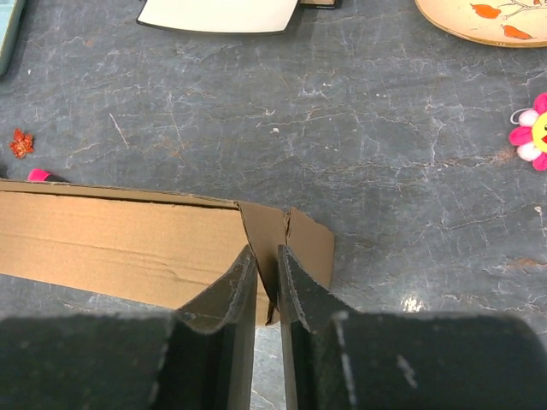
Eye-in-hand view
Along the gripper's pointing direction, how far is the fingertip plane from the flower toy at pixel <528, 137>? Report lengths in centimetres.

Along the gripper's pointing direction, the flower toy at pixel <528, 137> lies ahead of the fingertips by 15.3 centimetres.

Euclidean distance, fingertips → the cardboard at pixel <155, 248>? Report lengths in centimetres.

The cardboard at pixel <155, 248> is located 8.0 centimetres from the end effector's fingertips.

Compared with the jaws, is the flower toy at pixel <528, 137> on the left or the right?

From the hand's current position, the flower toy at pixel <528, 137> is to the right.

